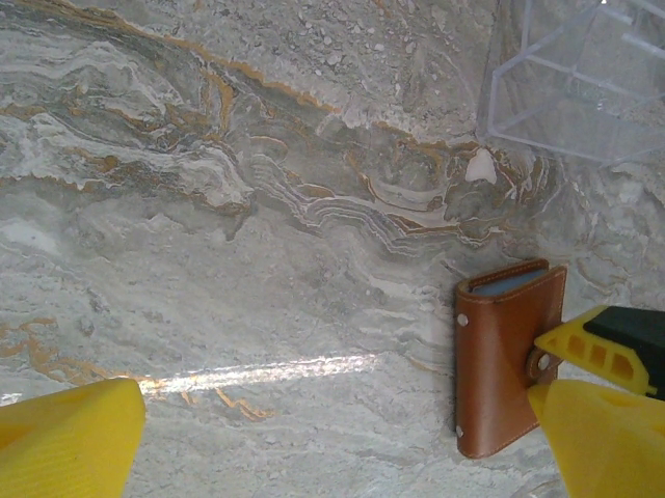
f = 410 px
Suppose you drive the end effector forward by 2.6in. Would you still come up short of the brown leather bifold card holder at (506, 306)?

Yep

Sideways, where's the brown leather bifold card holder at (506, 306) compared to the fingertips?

8.5cm to the right

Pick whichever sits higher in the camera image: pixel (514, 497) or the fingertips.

The fingertips

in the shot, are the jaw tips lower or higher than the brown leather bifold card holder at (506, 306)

Lower

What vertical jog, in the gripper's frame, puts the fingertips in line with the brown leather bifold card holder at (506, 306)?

4.6cm down

